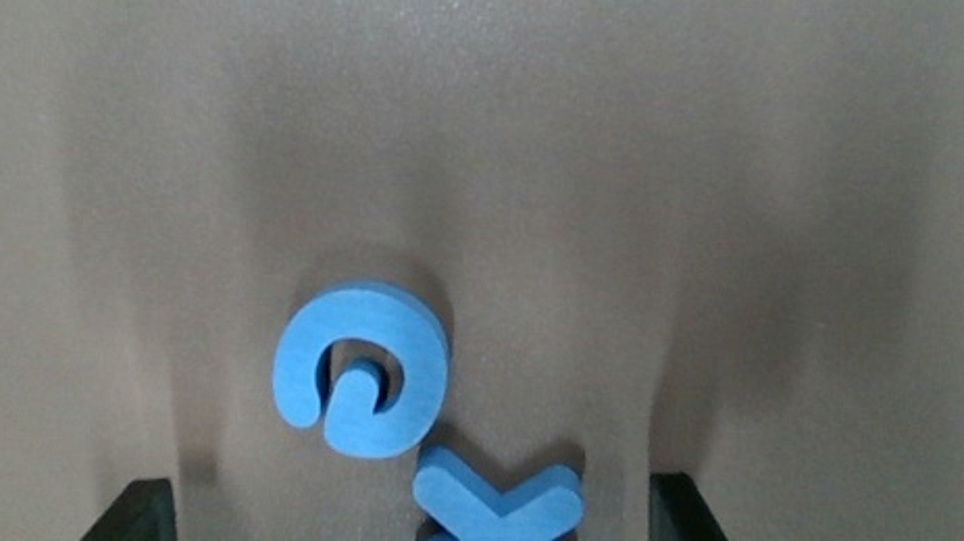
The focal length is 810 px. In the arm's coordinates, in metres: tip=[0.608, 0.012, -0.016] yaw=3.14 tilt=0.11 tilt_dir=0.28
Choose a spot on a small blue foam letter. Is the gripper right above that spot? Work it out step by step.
Small blue foam letter: at (367, 425)
Going straight down, the gripper lands at: (413, 487)
Gap right in the image ≈ -0.006 m
Gap up in the image ≈ 0.020 m
Image right, in the arm's axes = (cos(yaw), sin(yaw)) = (cos(3.14), sin(3.14)) = (-1.000, 0.002)
Image up, in the arm's axes = (-sin(yaw), cos(yaw)) = (-0.002, -1.000)
Move = gap right * image right + gap up * image up = -0.006 * (-1.000, 0.002) + 0.020 * (-0.002, -1.000) = (0.006, -0.020) m
Target = tip + move = (0.608, 0.012) + (0.006, -0.020) = (0.614, -0.008) m
Distance to move = sqrt(0.006^2 + (-0.020)^2) = 0.021 m
Lined up (within 0.02 m)? 0.021 >= 0.02, so no
